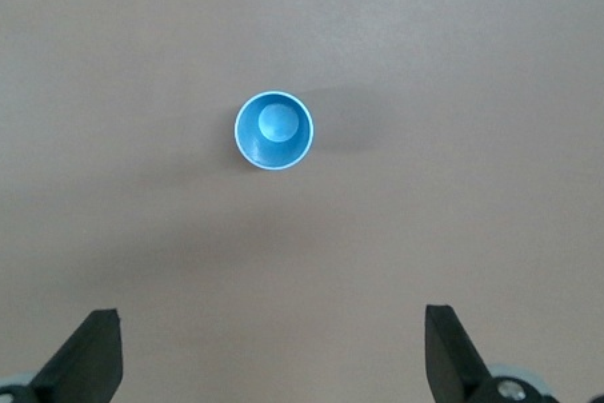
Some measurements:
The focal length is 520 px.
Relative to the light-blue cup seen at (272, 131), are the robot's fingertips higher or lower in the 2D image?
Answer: In the 2D image, the robot's fingertips appear lower than the light-blue cup seen at (272, 131).
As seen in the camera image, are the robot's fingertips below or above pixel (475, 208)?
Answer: The robot's fingertips appear below pixel (475, 208) in the camera image.
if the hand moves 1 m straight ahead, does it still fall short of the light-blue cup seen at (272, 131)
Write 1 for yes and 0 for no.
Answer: 0
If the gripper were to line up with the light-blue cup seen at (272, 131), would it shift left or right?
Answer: Hmm, left.
